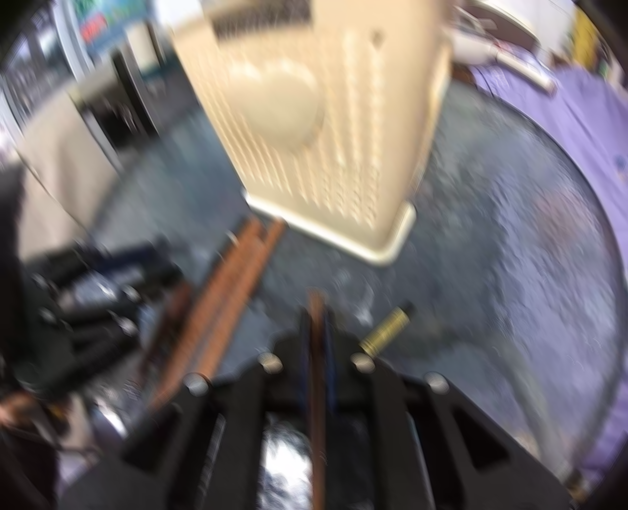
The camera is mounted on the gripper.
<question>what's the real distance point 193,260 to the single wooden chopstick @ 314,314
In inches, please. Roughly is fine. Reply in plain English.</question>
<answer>~5 inches</answer>
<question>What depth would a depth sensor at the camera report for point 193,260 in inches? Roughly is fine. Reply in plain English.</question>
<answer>Approximately 7 inches.</answer>
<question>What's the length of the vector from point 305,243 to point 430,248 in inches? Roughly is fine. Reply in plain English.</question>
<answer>Around 4 inches, point to point.</answer>
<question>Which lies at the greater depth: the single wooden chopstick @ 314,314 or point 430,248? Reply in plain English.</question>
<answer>The farther one is point 430,248.</answer>
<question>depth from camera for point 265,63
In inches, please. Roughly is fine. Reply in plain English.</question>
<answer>3 inches.</answer>
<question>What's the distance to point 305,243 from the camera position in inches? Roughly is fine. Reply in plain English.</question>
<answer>Depth: 7 inches.</answer>
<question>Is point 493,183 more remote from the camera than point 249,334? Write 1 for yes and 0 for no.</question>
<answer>1</answer>
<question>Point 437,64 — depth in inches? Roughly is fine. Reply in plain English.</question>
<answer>Approximately 2 inches.</answer>
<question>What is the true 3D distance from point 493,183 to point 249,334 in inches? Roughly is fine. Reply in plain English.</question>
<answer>About 10 inches, straight-line.</answer>
